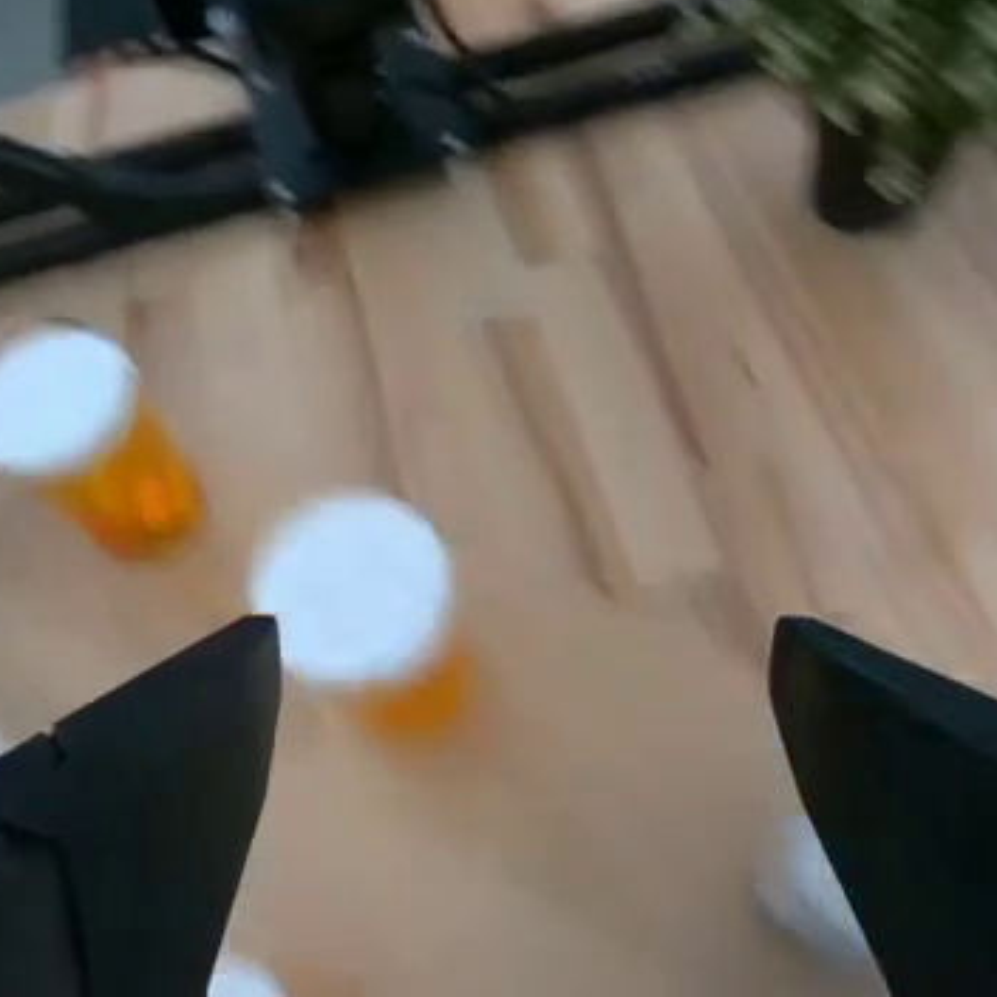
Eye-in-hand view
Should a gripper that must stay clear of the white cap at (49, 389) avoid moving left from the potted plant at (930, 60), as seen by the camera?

yes

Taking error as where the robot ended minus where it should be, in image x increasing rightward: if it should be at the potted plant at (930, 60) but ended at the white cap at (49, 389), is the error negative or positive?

negative

